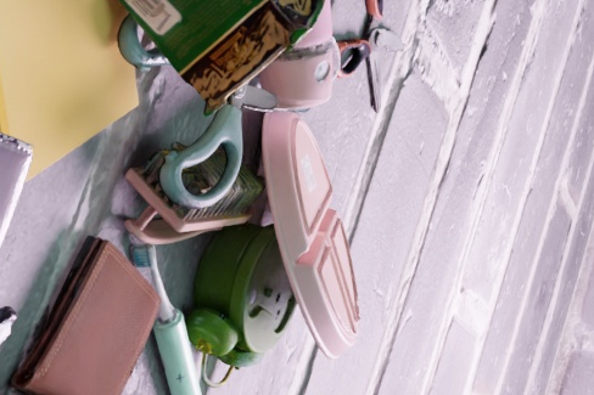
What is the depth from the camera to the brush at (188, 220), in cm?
87.8
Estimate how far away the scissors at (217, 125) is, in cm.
80.6
